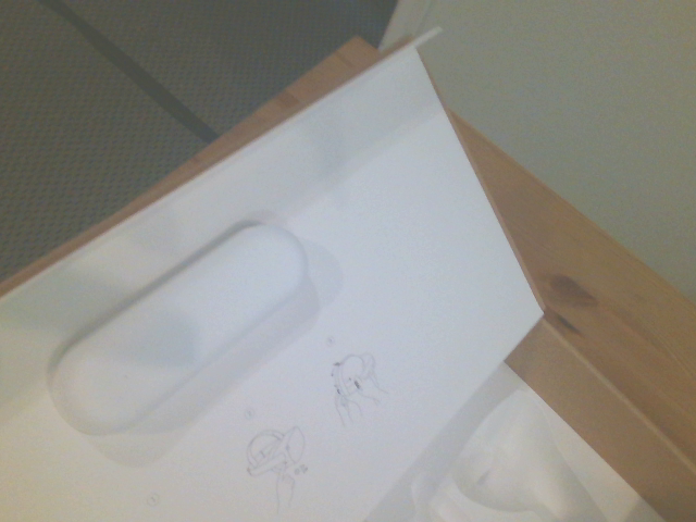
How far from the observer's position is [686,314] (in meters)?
0.671

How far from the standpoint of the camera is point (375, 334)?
0.360 m

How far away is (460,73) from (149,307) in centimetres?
85.2

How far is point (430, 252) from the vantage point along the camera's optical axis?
1.270ft

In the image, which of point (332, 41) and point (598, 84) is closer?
point (598, 84)

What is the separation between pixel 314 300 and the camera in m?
0.339

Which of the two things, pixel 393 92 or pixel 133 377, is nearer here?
pixel 133 377

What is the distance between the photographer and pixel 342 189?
352mm

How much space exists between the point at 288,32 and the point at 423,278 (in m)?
1.559

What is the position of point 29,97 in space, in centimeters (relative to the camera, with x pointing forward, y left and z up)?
(145.7, 69.1, 37.7)

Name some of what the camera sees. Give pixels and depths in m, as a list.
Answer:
- lid (326, 315): 0.343 m

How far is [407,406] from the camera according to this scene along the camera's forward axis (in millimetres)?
371

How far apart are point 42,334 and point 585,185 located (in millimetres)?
882

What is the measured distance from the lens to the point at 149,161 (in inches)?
57.98

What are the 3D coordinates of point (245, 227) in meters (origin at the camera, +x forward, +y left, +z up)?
(0.319, 0.048, 0.020)

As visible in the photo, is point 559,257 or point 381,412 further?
point 559,257

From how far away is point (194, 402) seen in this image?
0.298m

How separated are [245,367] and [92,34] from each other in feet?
4.967
